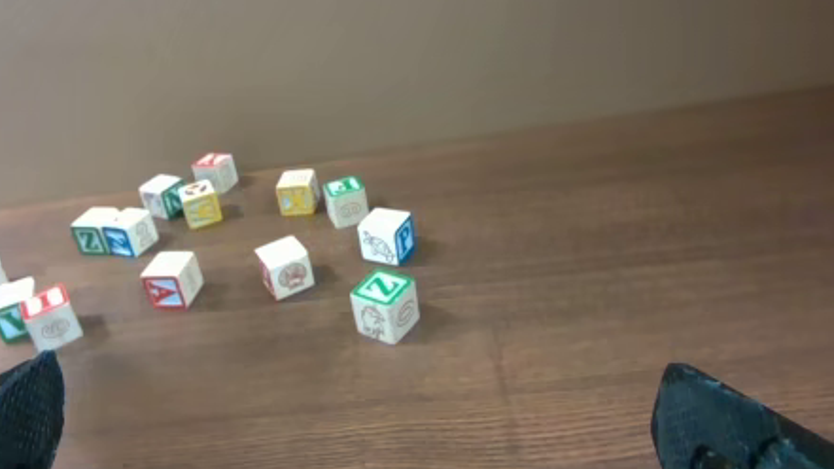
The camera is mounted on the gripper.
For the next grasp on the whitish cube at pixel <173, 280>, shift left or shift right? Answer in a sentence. I'm going with left.
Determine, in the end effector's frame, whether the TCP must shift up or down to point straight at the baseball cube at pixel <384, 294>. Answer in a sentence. The gripper should go down.
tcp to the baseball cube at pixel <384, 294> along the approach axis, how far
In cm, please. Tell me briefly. About 24 cm along the axis.
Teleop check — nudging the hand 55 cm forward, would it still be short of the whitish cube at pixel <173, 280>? Nope
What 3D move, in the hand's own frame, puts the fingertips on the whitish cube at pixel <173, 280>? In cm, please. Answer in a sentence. Go 13 cm left, 18 cm down and 29 cm forward.
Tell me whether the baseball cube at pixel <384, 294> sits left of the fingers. Nope
